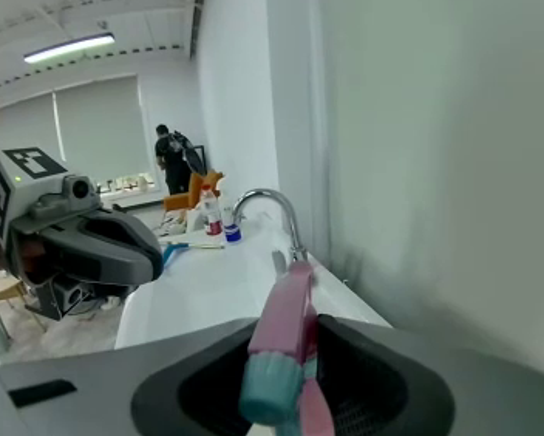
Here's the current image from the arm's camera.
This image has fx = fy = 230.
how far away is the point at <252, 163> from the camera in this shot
about 1.070 m
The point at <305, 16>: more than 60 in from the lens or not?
no
